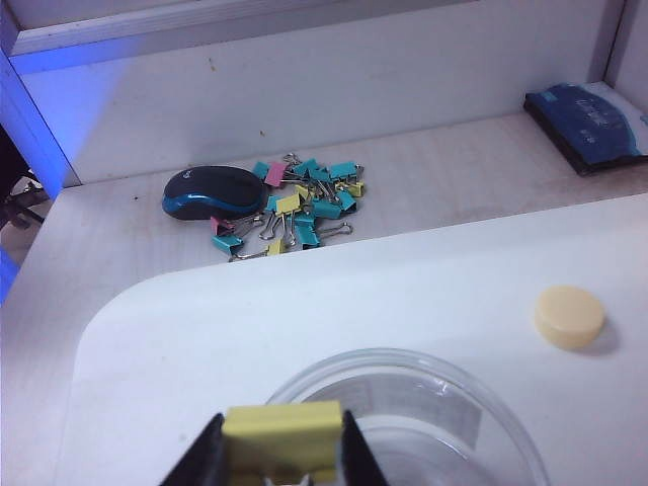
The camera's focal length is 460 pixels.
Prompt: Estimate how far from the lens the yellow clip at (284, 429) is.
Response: ~9.5 centimetres

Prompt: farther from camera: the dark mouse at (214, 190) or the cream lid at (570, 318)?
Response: the dark mouse

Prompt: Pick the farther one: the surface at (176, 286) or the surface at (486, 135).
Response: the surface at (486, 135)

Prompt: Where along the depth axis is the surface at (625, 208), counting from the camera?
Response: ~30.5 centimetres

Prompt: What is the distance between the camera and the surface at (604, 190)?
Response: ~40.6 centimetres

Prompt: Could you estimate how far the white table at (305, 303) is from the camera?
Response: ~28.0 centimetres

